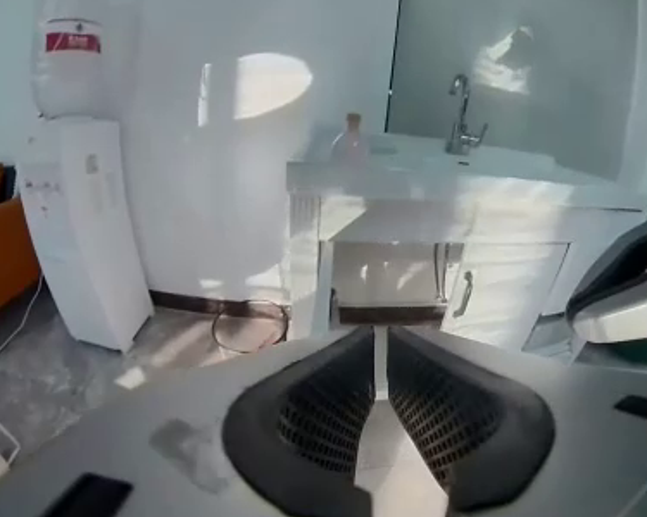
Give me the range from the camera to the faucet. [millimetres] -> 693 mm.
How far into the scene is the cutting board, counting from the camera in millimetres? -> No cutting board in this image.
